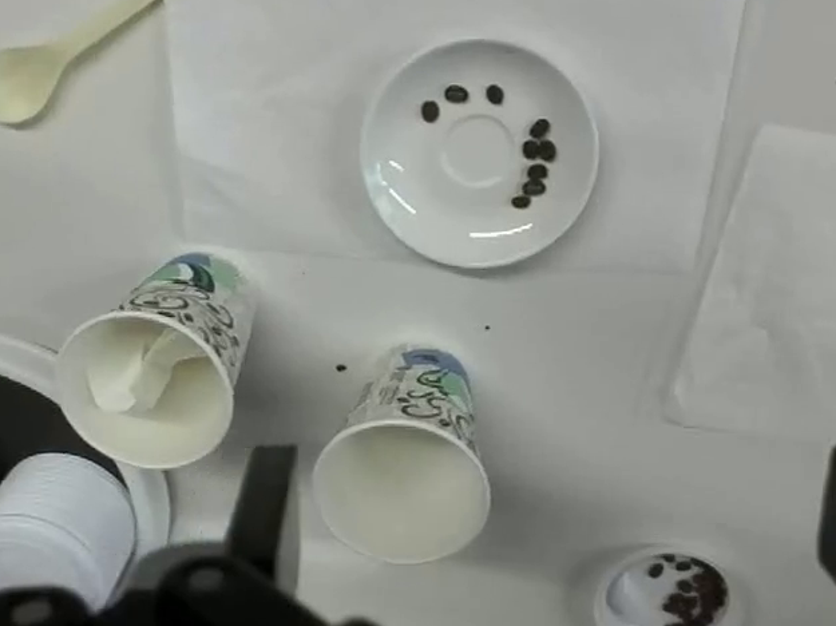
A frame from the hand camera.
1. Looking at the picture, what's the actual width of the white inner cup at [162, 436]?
Around 8.7 cm, I'd say.
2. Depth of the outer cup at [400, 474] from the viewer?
Estimated at 51.1 cm.
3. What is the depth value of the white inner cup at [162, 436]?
It's about 50.8 cm away.
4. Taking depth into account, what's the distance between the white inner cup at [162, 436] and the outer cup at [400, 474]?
~12.5 cm
